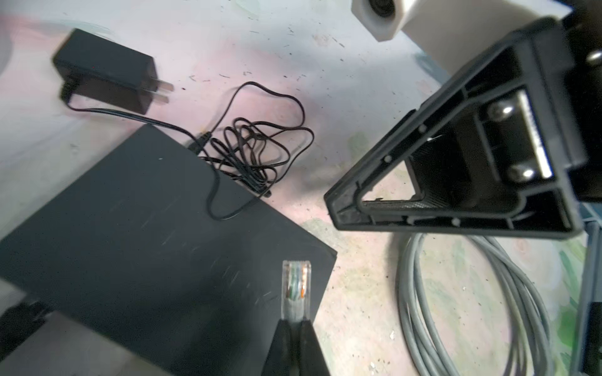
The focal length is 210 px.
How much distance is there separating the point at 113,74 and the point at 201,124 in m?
0.060

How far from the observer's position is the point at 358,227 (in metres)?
0.101

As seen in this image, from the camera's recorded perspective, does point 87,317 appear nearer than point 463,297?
Yes

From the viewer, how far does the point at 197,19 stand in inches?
8.77

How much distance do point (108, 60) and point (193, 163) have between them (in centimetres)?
9.1

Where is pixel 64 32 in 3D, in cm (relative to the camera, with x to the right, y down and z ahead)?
(-18.1, -12.9, 16.8)

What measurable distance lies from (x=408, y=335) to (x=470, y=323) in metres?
0.088

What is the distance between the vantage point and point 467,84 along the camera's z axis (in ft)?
0.248

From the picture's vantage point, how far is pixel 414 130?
0.086m

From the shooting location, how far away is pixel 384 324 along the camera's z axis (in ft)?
0.586

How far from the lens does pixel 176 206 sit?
0.129 metres

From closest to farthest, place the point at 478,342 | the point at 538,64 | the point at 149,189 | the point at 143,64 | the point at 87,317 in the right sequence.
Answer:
the point at 538,64 < the point at 87,317 < the point at 149,189 < the point at 143,64 < the point at 478,342

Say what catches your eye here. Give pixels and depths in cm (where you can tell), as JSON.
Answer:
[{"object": "switch", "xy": [146, 228], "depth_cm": 12.0}, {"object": "clear plug", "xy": [295, 286]}, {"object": "small black power adapter", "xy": [104, 81], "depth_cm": 14.5}]

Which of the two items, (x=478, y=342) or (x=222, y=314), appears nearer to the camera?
(x=222, y=314)

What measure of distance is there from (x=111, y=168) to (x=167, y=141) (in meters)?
0.034

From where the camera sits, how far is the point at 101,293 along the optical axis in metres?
0.103

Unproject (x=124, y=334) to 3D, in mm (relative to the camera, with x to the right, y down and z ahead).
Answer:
(-81, 58, 101)

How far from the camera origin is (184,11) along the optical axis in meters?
0.220
